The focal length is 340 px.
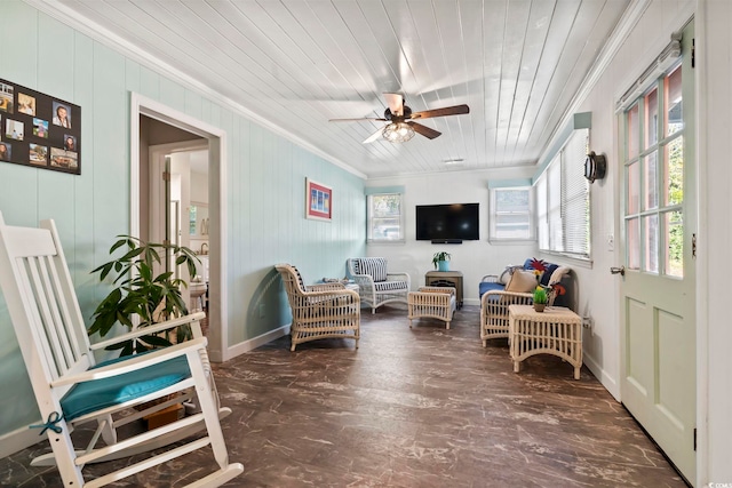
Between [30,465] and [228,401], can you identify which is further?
[228,401]

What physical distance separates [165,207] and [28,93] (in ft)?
5.99

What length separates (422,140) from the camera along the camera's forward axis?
14.3 ft

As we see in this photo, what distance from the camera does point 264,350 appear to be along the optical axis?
345 centimetres

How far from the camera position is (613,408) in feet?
6.99

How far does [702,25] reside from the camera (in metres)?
1.32

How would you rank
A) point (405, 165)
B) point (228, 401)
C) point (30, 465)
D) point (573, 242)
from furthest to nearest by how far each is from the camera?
1. point (405, 165)
2. point (573, 242)
3. point (228, 401)
4. point (30, 465)

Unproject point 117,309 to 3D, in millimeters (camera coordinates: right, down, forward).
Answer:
(-1349, 353, 1833)

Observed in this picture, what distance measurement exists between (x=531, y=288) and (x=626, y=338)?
1.45 meters

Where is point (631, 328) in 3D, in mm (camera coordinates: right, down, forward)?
(1575, 501, 2002)

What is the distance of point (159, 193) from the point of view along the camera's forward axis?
3.46m

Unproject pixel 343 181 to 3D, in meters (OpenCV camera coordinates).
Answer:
(-0.38, -1.06, 5.69)

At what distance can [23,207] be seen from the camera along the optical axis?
1.78 meters

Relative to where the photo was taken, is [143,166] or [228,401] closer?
[228,401]

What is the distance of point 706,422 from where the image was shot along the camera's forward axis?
4.31 feet

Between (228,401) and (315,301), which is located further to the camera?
(315,301)

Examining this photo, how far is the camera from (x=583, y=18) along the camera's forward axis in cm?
201

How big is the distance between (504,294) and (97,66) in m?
3.75

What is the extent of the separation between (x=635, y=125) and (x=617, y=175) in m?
0.33

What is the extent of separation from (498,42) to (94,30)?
8.30ft

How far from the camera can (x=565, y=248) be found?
147 inches

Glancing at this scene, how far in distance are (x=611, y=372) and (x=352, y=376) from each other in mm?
1860

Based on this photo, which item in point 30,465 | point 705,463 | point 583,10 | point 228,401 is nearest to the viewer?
point 705,463
